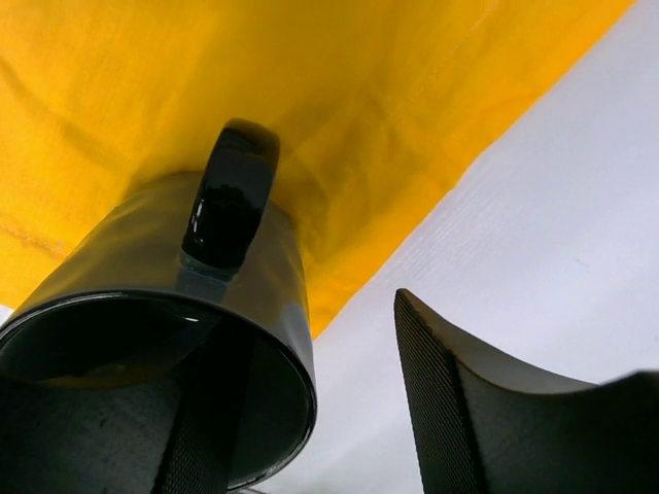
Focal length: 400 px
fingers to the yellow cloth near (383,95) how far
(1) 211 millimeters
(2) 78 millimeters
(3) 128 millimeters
2
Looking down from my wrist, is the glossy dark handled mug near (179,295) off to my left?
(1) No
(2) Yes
2
